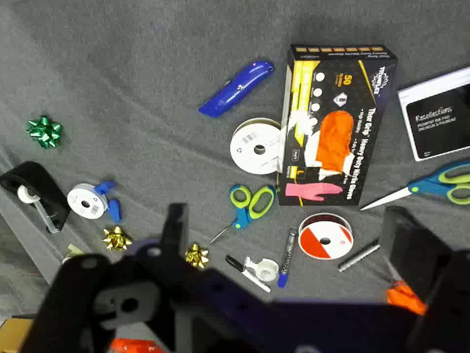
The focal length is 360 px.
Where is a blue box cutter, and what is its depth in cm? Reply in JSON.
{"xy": [236, 90], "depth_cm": 57.4}
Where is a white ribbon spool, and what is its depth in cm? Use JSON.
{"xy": [250, 158], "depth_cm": 63.2}
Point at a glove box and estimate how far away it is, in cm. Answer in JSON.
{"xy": [334, 124], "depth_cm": 51.3}
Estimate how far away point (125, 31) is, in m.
0.566
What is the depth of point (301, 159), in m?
0.549
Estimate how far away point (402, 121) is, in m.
0.560
